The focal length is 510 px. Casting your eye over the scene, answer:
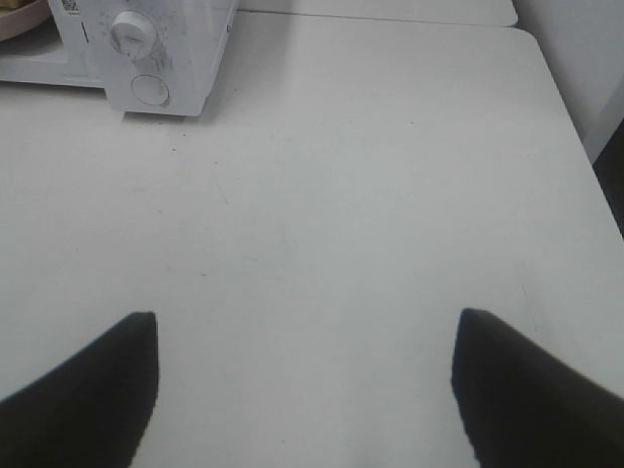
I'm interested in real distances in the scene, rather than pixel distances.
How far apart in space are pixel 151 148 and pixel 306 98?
0.584 ft

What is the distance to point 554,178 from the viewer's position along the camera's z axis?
498mm

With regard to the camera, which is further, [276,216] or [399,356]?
[276,216]

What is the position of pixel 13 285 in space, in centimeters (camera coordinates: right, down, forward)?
(-23.2, 4.0, 39.6)

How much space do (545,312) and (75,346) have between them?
0.35 metres

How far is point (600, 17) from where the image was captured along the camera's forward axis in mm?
545

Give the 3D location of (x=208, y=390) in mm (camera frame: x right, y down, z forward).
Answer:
(-71, 107, 351)

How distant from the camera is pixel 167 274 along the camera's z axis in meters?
0.41

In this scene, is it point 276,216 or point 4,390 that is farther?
point 276,216

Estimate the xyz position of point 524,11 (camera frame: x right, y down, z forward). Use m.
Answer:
(0.306, -0.321, 0.728)

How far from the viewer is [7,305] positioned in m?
0.39

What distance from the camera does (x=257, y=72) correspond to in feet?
1.93

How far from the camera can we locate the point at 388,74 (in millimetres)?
597

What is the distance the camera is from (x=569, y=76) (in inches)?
23.73

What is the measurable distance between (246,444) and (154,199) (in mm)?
232

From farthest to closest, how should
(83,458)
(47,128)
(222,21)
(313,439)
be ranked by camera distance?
(222,21) > (47,128) > (313,439) > (83,458)

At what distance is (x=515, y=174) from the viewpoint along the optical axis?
1.636ft

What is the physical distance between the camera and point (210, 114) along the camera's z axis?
537 mm

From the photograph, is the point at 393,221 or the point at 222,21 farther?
the point at 222,21

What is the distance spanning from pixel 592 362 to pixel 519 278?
79 mm

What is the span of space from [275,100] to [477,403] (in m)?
0.49

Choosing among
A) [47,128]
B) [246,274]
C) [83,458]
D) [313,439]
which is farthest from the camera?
[47,128]

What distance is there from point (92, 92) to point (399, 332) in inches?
16.33
